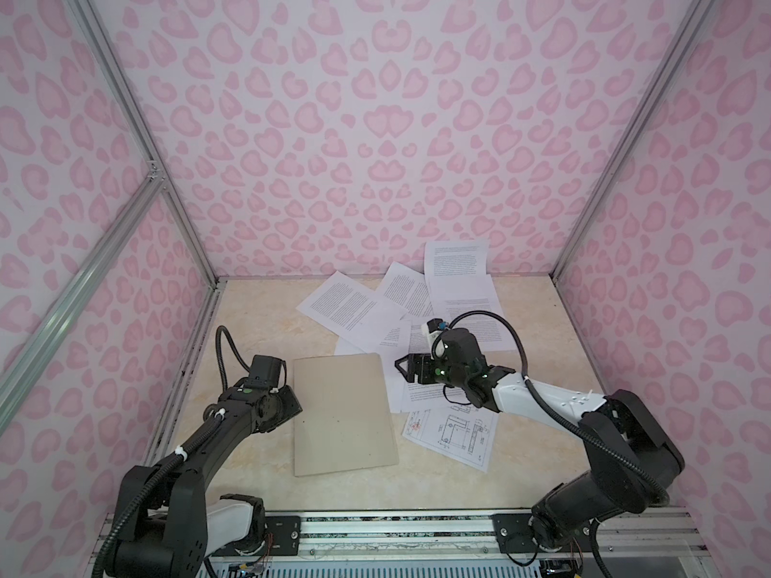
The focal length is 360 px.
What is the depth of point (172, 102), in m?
0.848
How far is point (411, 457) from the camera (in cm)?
85.9
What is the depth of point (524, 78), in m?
0.821
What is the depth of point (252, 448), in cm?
87.4
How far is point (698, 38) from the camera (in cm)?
72.4
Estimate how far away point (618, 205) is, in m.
0.978
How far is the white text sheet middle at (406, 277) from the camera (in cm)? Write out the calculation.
Endpoints: (386, 273), (427, 281)
Real size ≈ 14.0 cm
Apparent size = √((427 − 386)² + (281 − 273)²) = 42 px
Depth = focal length × real size / apparent size = 360 × 14.0 / 42 = 120.0 cm
